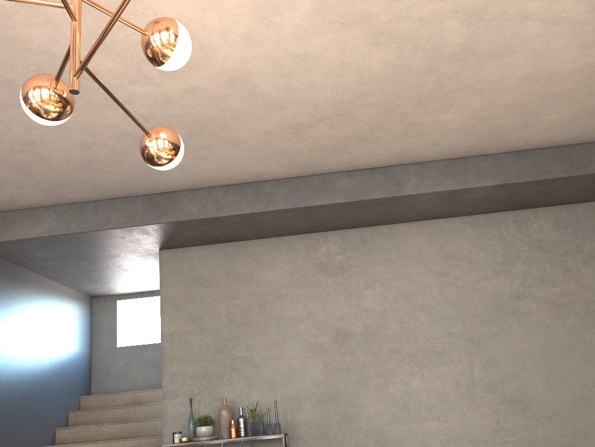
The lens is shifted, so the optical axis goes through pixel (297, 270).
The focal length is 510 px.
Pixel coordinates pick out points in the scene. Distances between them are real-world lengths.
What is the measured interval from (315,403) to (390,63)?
308 centimetres

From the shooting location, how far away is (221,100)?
3.45m

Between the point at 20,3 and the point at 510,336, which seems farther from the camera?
the point at 510,336

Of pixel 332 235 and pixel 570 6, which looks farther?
pixel 332 235

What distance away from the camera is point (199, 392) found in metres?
4.99

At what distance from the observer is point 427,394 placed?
15.8 ft

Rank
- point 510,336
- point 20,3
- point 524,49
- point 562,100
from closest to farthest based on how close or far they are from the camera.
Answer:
point 20,3
point 524,49
point 562,100
point 510,336

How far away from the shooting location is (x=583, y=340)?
4.84m

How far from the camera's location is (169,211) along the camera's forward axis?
4.69 m

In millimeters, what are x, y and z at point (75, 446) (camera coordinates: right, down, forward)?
(-2364, 1868, 5471)

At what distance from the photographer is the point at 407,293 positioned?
5082 mm

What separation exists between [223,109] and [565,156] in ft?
10.0

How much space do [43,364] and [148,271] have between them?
1523mm

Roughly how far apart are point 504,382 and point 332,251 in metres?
2.06

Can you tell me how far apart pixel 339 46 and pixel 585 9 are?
1.41 metres

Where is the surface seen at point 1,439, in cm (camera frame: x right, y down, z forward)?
(-280, 160, 486)

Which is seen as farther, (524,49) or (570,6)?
(524,49)

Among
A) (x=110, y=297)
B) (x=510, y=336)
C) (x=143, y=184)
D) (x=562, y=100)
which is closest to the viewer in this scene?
(x=562, y=100)

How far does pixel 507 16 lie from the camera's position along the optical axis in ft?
9.57

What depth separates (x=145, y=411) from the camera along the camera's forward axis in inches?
239

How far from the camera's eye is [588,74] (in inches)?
140

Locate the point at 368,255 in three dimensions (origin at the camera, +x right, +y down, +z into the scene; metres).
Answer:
(0.72, -0.15, 5.21)

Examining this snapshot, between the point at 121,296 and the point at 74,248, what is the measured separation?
204 cm
